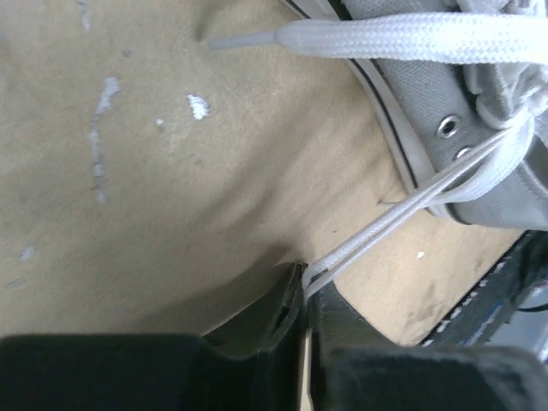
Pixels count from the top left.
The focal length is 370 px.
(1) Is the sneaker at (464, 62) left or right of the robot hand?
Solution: Right
